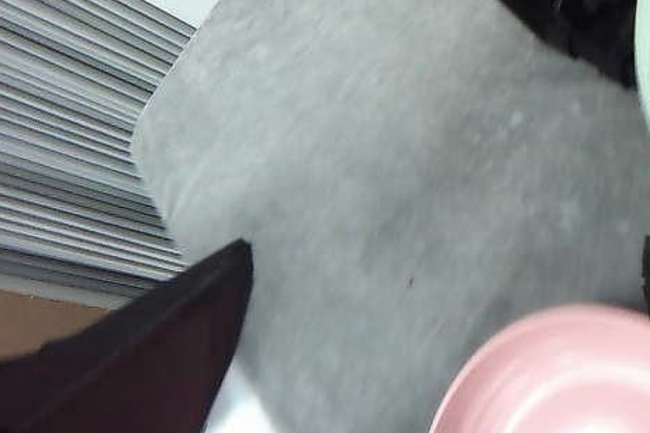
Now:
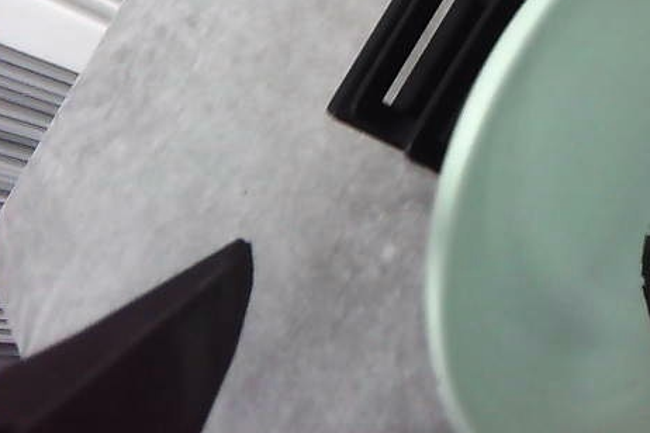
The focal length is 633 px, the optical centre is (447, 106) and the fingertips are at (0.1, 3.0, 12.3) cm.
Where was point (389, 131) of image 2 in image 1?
[530, 9]
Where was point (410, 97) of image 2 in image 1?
out of view
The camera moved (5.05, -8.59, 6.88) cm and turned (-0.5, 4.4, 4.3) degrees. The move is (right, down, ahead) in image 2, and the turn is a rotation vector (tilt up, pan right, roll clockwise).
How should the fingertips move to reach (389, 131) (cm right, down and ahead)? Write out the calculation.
In image 1: (530, 9)
Lens distortion: small
With the camera's turn undone = (530, 9) rotated by (0.5, -4.4, -4.3) degrees = (473, 0)
Shift in y = 0 - 131 = -131 px
Pixels from centre = 0 - 106 = -106 px
Depth = (focal length * move down - pixels from centre * move ahead) / shift = (633 * (-8.59) - (-106) * 6.88) / (-131) = (-5437.47 - (-729.28)) / (-131) = -4708.19 / (-131) = 35.9 cm
Right of the camera = (x - centre x) * depth / focal length = (389 - 447) * 35.9 / 633 = -3.3 cm
Down from the camera = (y - centre y) * depth / focal length = (131 - 106) * 35.9 / 633 = 1.4 cm
Offset = (right, down, depth) - fingertips = (-3.3, 1.4, 35.9) - (0.1, 3.0, 12.3) = (-3.4, -1.6, 23.6) cm
Between the fingers? no
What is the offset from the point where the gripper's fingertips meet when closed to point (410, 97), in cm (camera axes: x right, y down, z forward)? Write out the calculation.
In image 1: out of view, so can't triangulate
Depth by eye ~ 34.4 cm
Right of the camera = (x - centre x) * depth / focal length = (410 - 447) * 34.4 / 633 = -2.0 cm
Down from the camera = (y - centre y) * depth / focal length = (97 - 106) * 34.4 / 633 = -0.5 cm
Offset = (right, down, depth) - fingertips = (-2.0, -0.5, 34.4) - (0.1, 3.0, 12.3) = (-2.1, -3.5, 22.1) cm
Between the fingers? no
